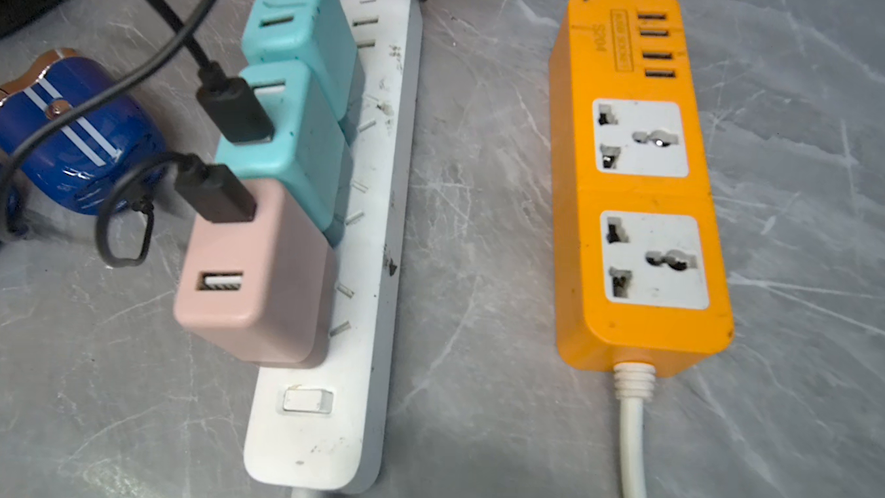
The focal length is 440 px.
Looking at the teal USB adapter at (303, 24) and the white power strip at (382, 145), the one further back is the white power strip.
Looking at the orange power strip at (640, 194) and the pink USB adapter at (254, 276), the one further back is the orange power strip.
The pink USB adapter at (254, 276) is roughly 0.040 metres across.
